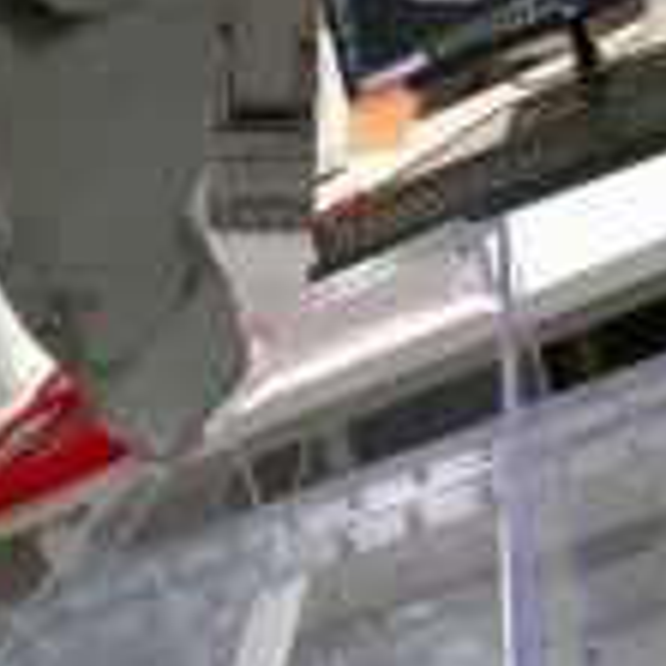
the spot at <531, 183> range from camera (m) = 0.714
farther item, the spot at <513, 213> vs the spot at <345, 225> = spot at <345, 225>
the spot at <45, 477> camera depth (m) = 0.645
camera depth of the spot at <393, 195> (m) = 0.888
